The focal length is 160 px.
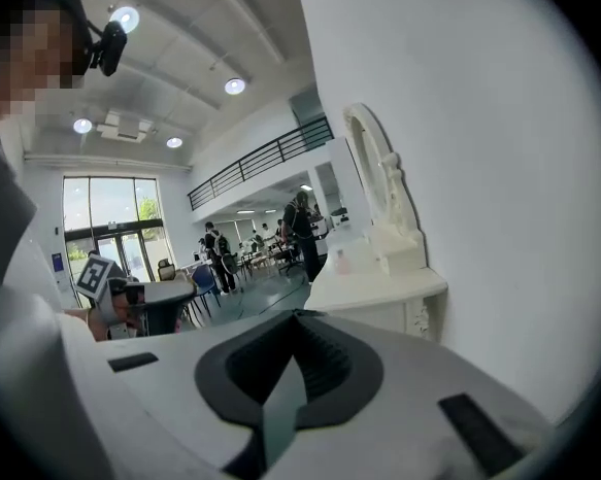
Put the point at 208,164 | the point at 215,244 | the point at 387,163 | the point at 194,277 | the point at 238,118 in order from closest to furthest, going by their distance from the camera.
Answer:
1. the point at 387,163
2. the point at 194,277
3. the point at 215,244
4. the point at 238,118
5. the point at 208,164

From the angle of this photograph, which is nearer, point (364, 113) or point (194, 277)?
point (364, 113)

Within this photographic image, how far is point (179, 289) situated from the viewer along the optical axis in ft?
0.629

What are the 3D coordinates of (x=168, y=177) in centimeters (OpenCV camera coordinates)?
(-523.8, -245.0, 474.6)

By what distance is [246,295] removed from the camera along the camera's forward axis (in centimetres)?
287.6

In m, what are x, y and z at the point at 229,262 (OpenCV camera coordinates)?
(-1.604, 0.513, 3.313)

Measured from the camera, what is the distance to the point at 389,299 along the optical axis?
1.378 ft

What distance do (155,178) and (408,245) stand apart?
7.534 m

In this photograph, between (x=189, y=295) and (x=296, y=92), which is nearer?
(x=189, y=295)

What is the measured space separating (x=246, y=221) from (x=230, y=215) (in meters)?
0.801

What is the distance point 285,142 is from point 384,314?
477.6 centimetres

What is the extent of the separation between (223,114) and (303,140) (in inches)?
133.99

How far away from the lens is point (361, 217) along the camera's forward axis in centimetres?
176.2

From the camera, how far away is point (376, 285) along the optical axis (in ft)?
1.649

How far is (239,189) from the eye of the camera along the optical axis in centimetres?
469.1

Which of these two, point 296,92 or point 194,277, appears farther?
point 296,92

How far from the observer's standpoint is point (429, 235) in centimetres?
43.1

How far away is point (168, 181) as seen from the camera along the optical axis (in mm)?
4743

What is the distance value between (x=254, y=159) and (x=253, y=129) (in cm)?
105.0

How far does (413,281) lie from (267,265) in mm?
4562

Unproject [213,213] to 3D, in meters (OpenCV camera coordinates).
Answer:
(-3.256, -0.975, 5.325)

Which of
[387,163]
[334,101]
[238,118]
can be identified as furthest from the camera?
[238,118]

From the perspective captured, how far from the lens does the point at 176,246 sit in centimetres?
483.7
